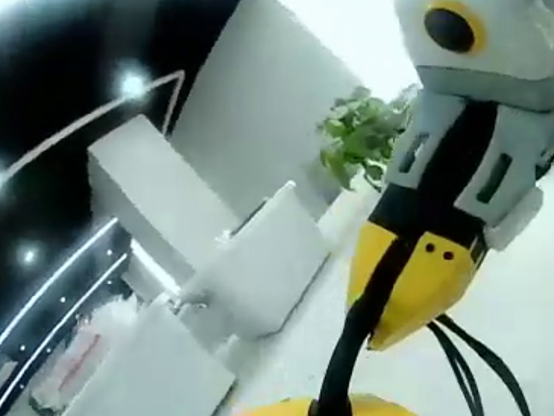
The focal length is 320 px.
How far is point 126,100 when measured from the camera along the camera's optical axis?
2940 mm

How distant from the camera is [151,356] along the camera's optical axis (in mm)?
586

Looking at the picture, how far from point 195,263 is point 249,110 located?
169.6 cm

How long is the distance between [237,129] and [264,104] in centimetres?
56.4

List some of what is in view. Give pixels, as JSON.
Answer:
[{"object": "black data cable", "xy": [346, 340]}]

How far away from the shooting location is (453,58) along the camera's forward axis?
0.115 meters

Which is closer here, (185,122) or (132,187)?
(132,187)

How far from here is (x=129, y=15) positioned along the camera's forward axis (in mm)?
2120

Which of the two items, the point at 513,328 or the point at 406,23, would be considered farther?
the point at 513,328

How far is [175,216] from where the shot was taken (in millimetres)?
2897

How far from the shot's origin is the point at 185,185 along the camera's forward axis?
121.05 inches

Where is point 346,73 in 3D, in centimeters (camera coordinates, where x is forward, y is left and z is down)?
(251.8, -55.3, -115.9)

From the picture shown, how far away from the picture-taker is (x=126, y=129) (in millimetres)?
2992

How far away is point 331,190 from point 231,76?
1.654 metres

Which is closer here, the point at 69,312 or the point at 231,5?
the point at 231,5

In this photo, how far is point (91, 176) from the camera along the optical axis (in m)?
3.053

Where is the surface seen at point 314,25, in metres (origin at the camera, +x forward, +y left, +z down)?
(2.422, -0.260, -1.582)

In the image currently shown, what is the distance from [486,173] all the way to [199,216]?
118.88 inches
